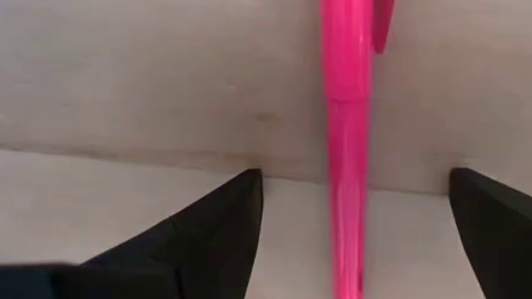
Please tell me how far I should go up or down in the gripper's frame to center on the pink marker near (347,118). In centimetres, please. 2.4 cm up
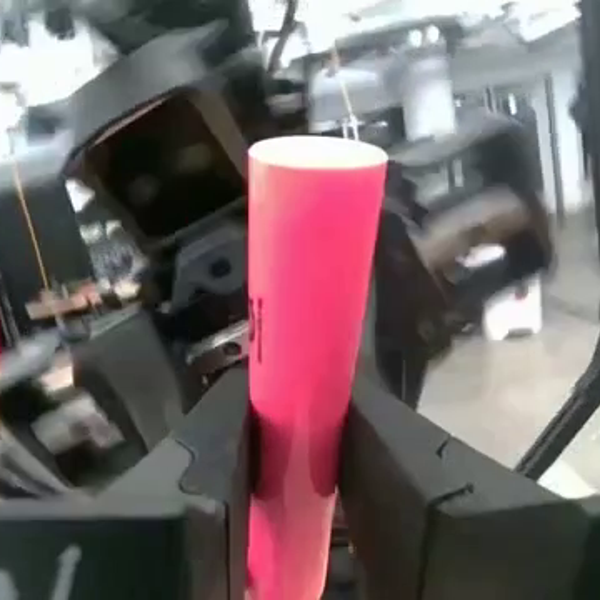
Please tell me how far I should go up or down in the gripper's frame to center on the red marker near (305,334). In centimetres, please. 2.5 cm up
